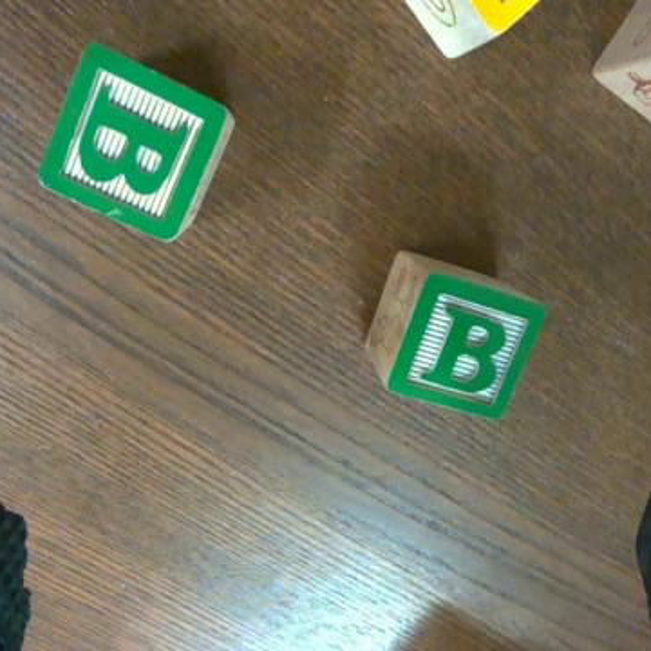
What gripper opening do I need for the block at (141,134)?
(A) 46 millimetres (B) 67 millimetres (C) 31 millimetres
(C)
How far away from the viewer does the block at (141,134) sit?
(A) 54 millimetres (B) 254 millimetres (C) 25 millimetres (D) 117 millimetres
(D)
